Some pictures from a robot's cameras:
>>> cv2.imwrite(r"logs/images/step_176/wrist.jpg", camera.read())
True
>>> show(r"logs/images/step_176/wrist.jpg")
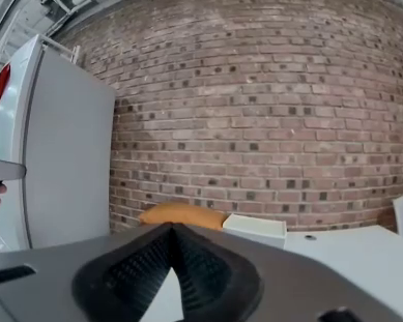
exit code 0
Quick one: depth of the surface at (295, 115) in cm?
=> about 73.1 cm
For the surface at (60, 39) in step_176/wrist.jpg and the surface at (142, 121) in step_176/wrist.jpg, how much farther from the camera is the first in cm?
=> about 21.7 cm
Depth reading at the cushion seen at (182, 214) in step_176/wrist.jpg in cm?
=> about 66.1 cm
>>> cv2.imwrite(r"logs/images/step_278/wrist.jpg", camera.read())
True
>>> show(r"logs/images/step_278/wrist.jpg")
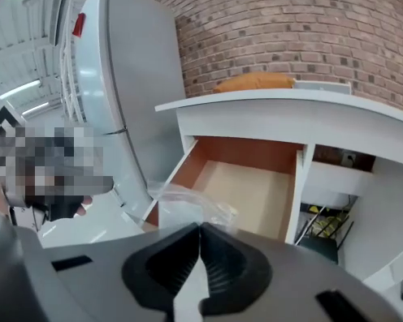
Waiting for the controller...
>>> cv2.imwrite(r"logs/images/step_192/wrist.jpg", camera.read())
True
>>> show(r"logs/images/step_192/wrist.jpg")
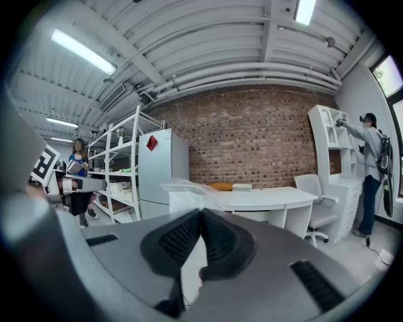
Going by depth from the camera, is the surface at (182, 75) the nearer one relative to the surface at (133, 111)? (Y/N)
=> Y
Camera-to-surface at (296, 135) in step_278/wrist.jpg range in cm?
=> about 18.7 cm
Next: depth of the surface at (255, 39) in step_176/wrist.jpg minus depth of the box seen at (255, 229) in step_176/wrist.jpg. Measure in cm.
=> about 14.6 cm
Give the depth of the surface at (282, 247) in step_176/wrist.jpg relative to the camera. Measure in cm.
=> about 53.0 cm
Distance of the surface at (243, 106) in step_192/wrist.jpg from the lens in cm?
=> about 141.0 cm
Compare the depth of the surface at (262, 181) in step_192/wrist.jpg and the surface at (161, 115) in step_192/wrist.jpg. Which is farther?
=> the surface at (161, 115) in step_192/wrist.jpg
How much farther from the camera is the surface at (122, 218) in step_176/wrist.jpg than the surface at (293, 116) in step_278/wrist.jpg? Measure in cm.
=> 72.4 cm
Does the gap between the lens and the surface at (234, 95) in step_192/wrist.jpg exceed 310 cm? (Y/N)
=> N
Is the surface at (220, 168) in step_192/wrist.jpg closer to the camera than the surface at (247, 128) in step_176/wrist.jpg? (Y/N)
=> N
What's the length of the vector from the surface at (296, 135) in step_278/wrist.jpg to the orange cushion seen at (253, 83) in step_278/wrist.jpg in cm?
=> about 44.1 cm
